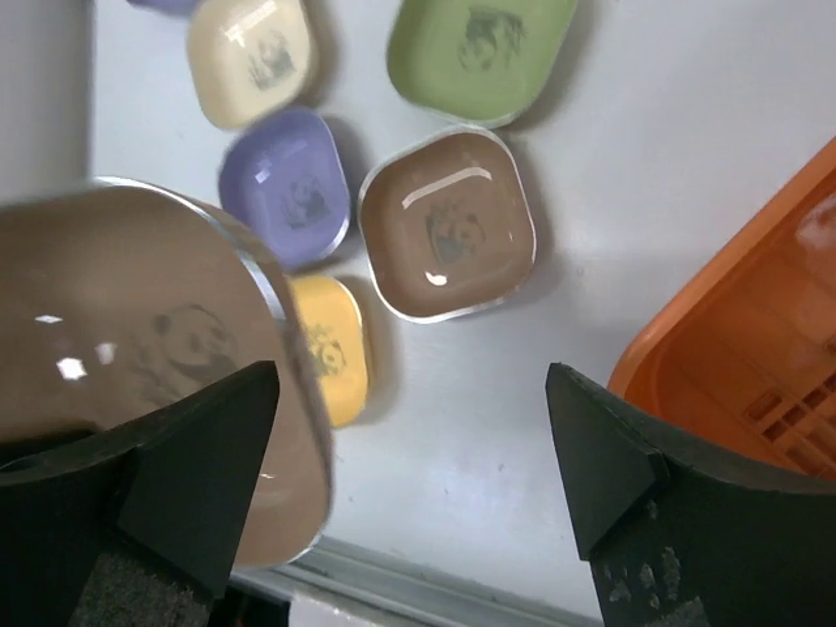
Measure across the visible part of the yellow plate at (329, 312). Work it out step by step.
True size ≈ 13.5 cm
Edge pixels: (318, 275), (358, 414)
Apparent size = √((358 - 318)² + (414 - 275)²) = 145 px
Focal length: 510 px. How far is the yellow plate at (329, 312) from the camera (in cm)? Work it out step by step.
Depth = focal length · true size / apparent size = 510 · 13.5 / 145 = 47.5 cm
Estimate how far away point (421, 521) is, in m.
0.469
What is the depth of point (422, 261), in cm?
45.6
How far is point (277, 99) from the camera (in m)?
0.514
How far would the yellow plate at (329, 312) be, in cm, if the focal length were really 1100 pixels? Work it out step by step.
Depth = focal length · true size / apparent size = 1100 · 13.5 / 145 = 102.4 cm
